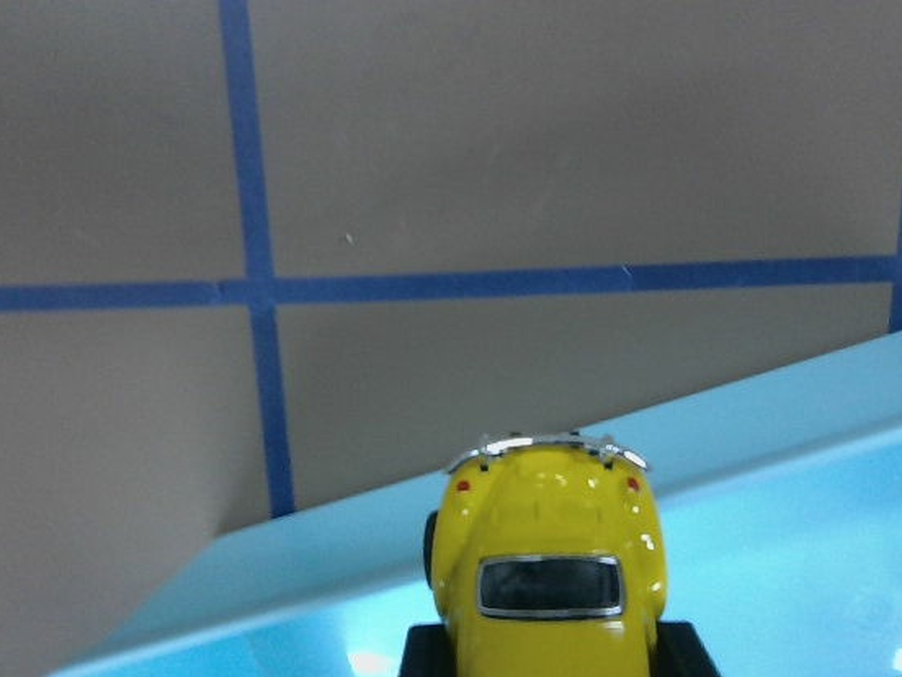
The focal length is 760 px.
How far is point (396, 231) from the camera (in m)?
0.281
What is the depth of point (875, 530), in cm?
29.8
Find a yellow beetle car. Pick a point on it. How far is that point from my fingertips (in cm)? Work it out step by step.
Where the fingertips would meet: pixel (550, 668), depth: about 16.0 cm
Yellow beetle car: pixel (543, 538), depth: about 14.9 cm
Ahead = object depth - fingertip depth = 14.9 - 16.0 = -1.1 cm
Right of the fingertips: about -0.2 cm
Down from the fingertips: about -3.0 cm
Total distance = sqrt(ahead^2 + right^2 + down^2) = sqrt((-1.1)^2 + (-0.2)^2 + (-3.0)^2) = 3.2 cm
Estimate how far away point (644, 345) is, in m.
0.290
